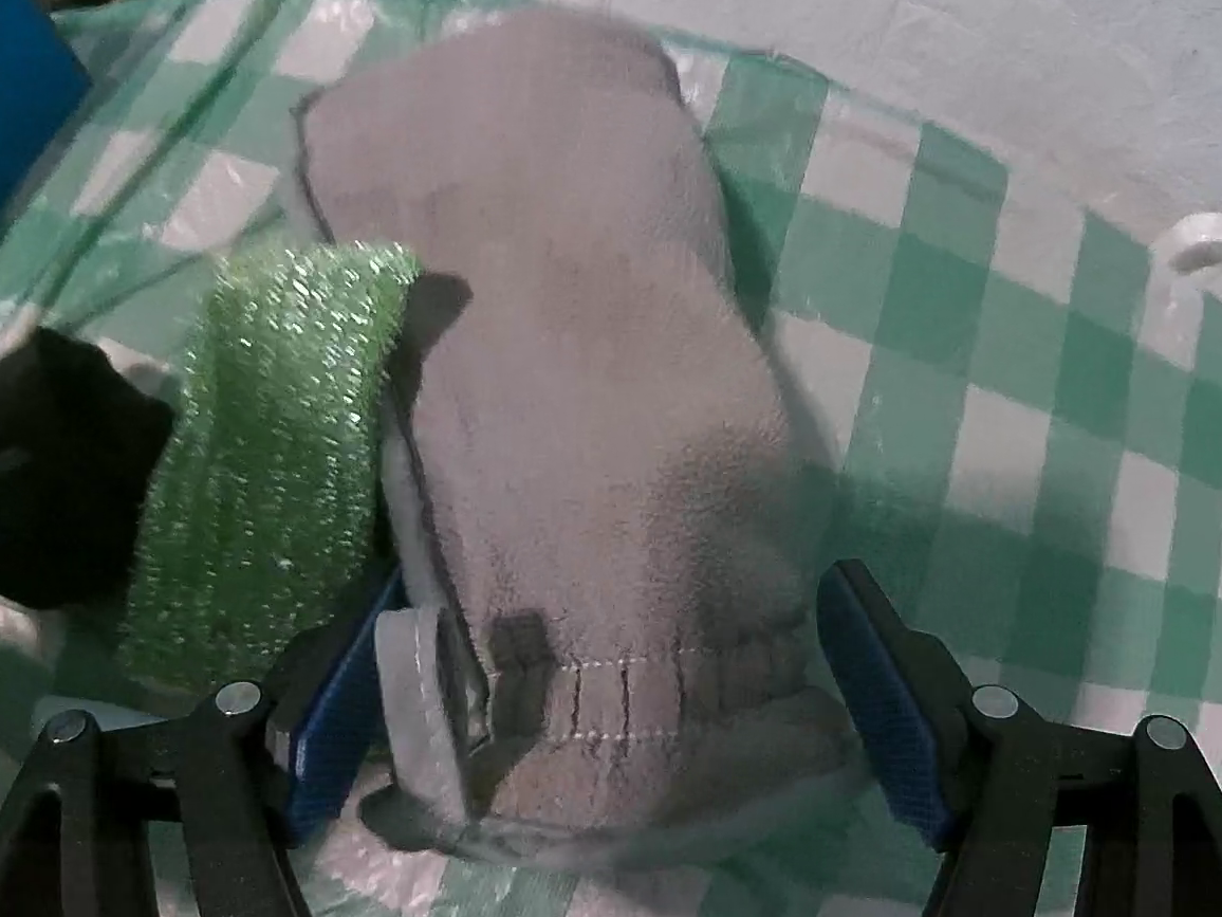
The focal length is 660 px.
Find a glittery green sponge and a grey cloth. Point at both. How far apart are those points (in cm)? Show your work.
Glittery green sponge: at (262, 497), depth ≈ 11.5 cm
Grey cloth: at (591, 458), depth ≈ 9.8 cm
Offset across the image ≈ 6.7 cm
Depth offset = 11.5 - 9.8 = 1.7 cm
Distance = √(offset across the image² + depth offset²) = √(6.7² + 1.7²) = 6.9 cm
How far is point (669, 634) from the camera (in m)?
0.086
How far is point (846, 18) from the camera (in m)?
0.541
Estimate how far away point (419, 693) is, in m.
0.074
